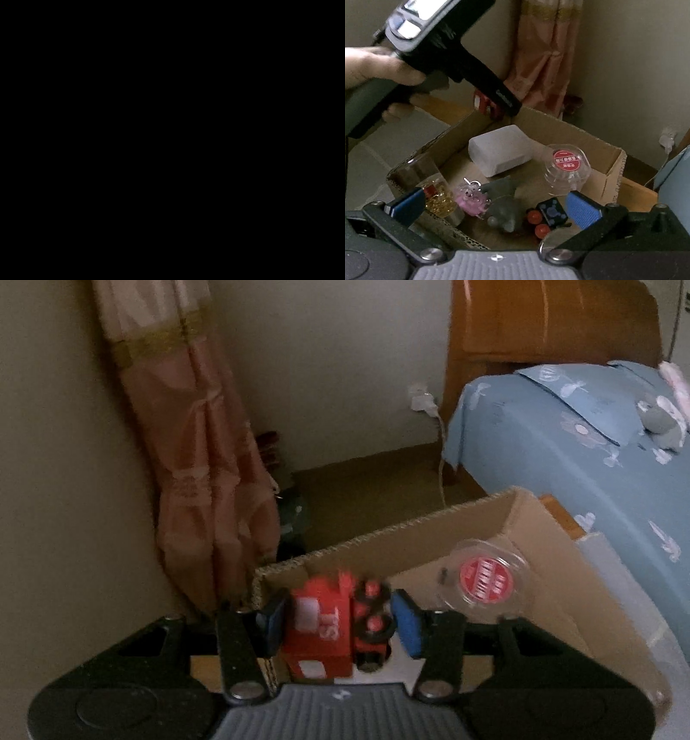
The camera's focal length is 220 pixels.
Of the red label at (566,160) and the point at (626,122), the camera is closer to the red label at (566,160).
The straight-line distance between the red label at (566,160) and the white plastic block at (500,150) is 10.0 centimeters.
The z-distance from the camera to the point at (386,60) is 13.5 centimeters.
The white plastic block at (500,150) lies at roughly 31.4 centimeters from the camera.
